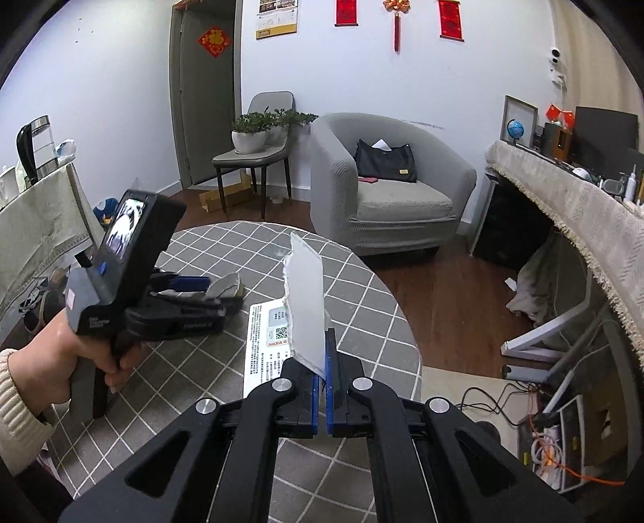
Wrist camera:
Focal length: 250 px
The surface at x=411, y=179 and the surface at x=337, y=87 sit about 0.758 m from each other.
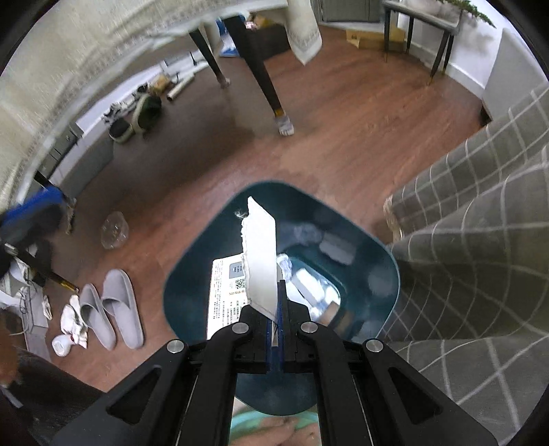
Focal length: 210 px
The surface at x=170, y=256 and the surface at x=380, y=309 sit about 0.549 m from each other.
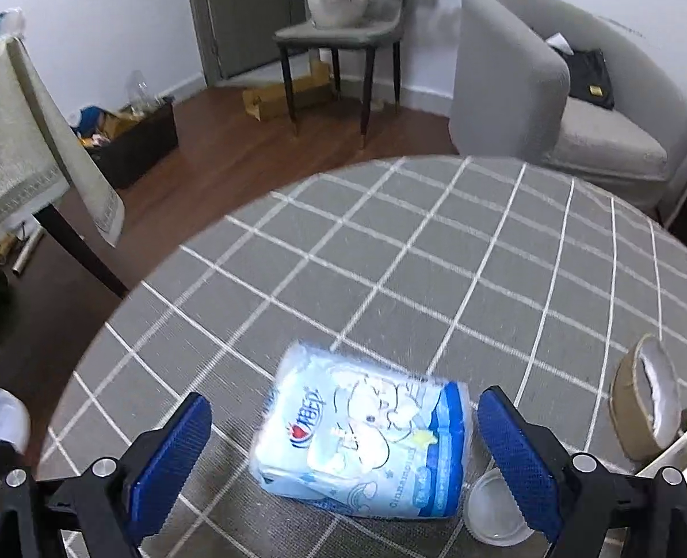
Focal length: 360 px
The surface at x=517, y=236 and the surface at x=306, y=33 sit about 1.192 m from each other.
